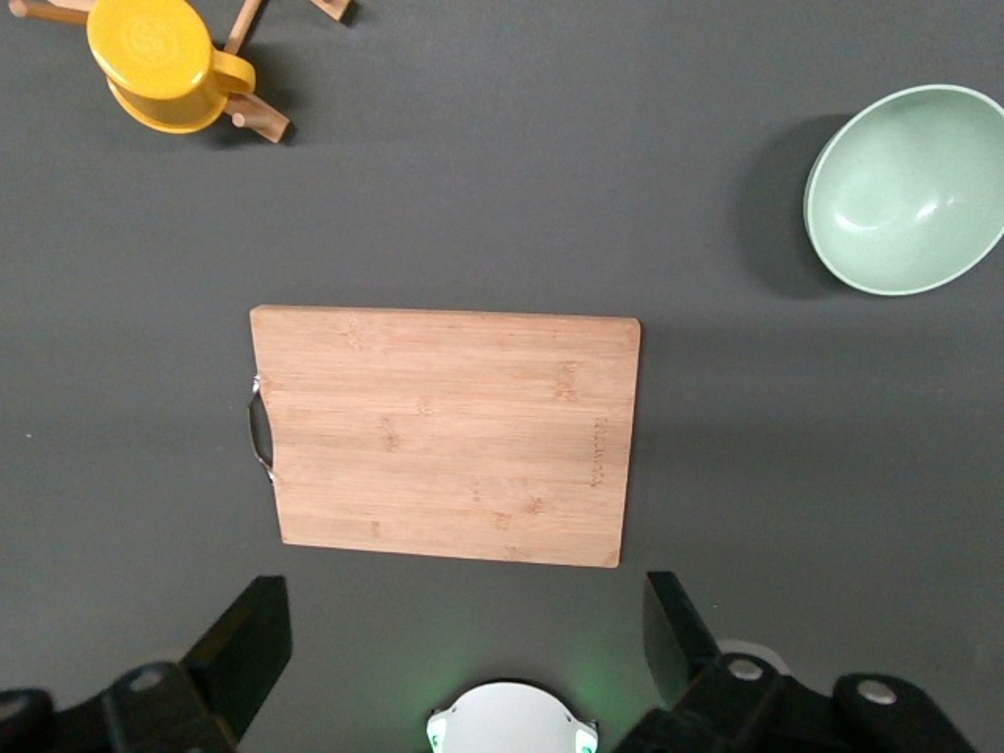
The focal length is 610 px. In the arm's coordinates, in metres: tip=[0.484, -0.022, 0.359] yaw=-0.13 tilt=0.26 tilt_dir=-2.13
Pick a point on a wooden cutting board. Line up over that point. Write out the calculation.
Wooden cutting board: pixel (436, 432)
Going straight down, the gripper lands at: (540, 321)
Offset right in the picture ≈ -0.093 m
Offset up in the picture ≈ -0.100 m
Picture right, in the arm's axes = (cos(yaw), sin(yaw)) = (cos(-0.13), sin(-0.13)) = (0.992, -0.130)
Picture up, in the arm's axes = (-sin(yaw), cos(yaw)) = (0.130, 0.992)
Move = offset right · picture right + offset up · picture up = -0.093 · (0.992, -0.130) + (-0.100) · (0.130, 0.992) = (-0.105, -0.087) m
New position = tip + move = (0.484, -0.022) + (-0.105, -0.087) = (0.379, -0.109) m
Distance to move = √((-0.105)² + (-0.087)²) = 0.136 m
Lined up before the move (within 0.02 m)? 0.136 ≥ 0.02, so no
